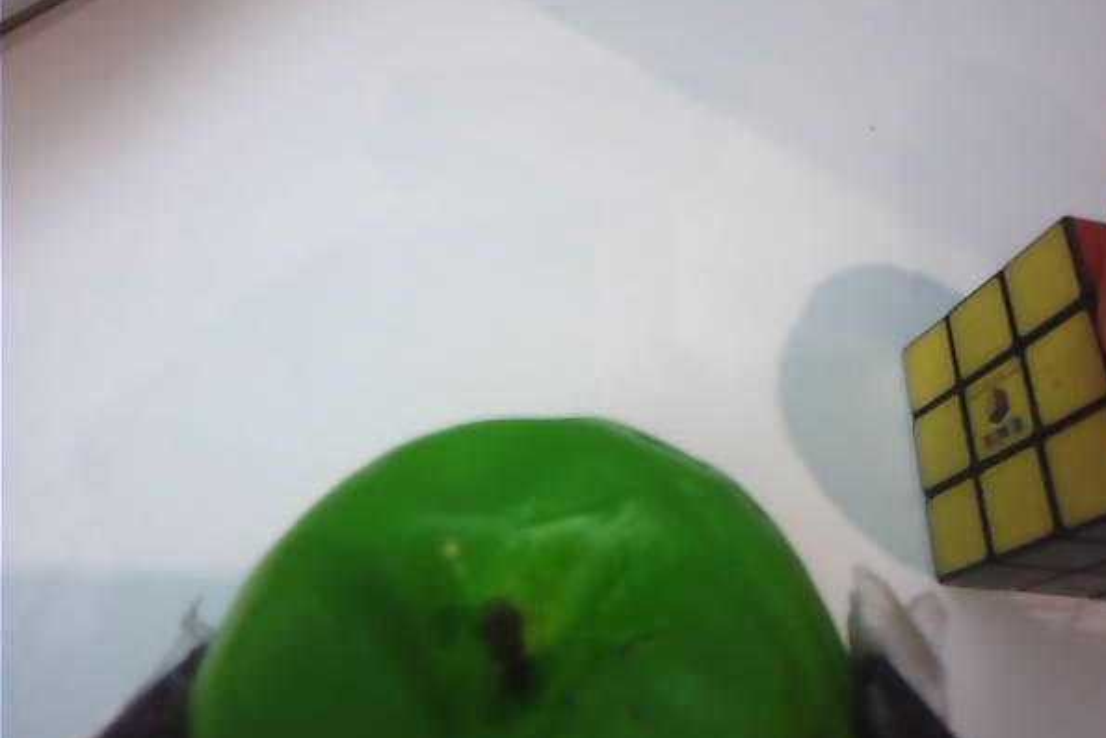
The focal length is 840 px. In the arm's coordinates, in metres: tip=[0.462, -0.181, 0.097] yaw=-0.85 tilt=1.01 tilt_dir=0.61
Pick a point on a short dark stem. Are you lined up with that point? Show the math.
Short dark stem: at (502, 627)
Spot straight below the gripper: (528, 687)
Error right in the picture: about -0.004 m
Error up in the picture: about 0.005 m
Picture right, in the arm's axes = (cos(yaw), sin(yaw)) = (cos(-0.85), sin(-0.85)) = (0.660, -0.751)
Picture up, in the arm's axes = (-sin(yaw), cos(yaw)) = (0.751, 0.660)
Move = error right * picture right + error up * picture up = -0.004 * (0.660, -0.751) + 0.005 * (0.751, 0.660) = (0.001, 0.006) m
Target = tip + move = (0.462, -0.181) + (0.001, 0.006) = (0.463, -0.175) m
Length of the move = sqrt(0.001^2 + 0.006^2) = 0.006 m
Lined up (within 0.02 m)? 0.006 < 0.02, so yes
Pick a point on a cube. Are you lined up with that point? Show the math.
Cube: at (1054, 487)
Spot straight below the gripper: (528, 687)
Error right in the picture: about 0.091 m
Error up in the picture: about 0.038 m
Picture right, in the arm's axes = (cos(yaw), sin(yaw)) = (cos(-0.85), sin(-0.85)) = (0.660, -0.751)
Picture up, in the arm's axes = (-sin(yaw), cos(yaw)) = (0.751, 0.660)
Move = error right * picture right + error up * picture up = 0.091 * (0.660, -0.751) + 0.038 * (0.751, 0.660) = (0.089, -0.043) m
Target = tip + move = (0.462, -0.181) + (0.089, -0.043) = (0.551, -0.224) m
Length of the move = sqrt(0.089^2 + (-0.043)^2) = 0.099 m
Lined up (within 0.02 m)? 0.099 >= 0.02, so no
